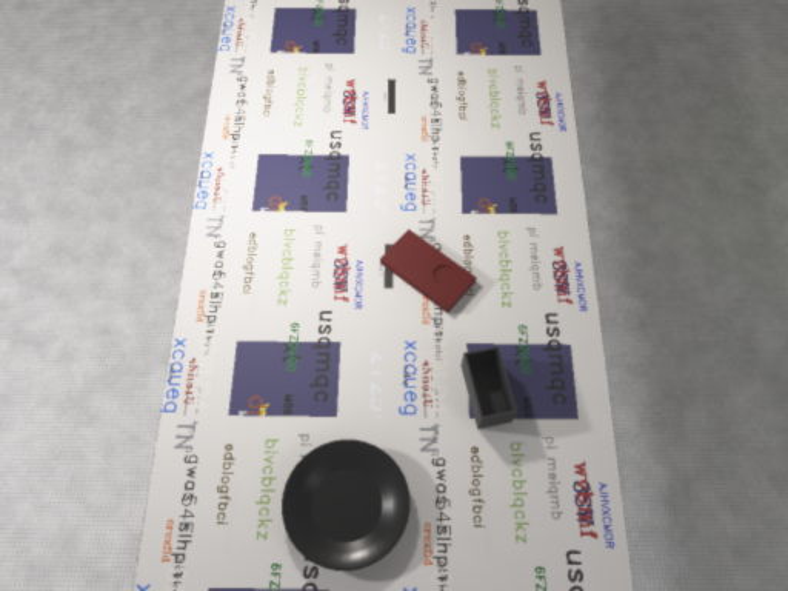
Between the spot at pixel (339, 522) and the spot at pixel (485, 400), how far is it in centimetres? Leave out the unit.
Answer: 25.0
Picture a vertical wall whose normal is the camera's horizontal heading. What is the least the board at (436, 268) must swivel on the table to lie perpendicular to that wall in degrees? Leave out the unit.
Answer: 50
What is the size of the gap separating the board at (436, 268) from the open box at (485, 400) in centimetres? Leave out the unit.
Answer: 8.1
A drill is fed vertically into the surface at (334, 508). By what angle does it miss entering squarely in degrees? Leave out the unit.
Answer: 0
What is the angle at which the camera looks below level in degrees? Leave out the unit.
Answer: 64
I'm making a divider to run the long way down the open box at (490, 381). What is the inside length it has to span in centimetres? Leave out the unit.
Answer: 8.7
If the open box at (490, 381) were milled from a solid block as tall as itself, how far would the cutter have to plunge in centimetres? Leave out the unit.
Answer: 4.5
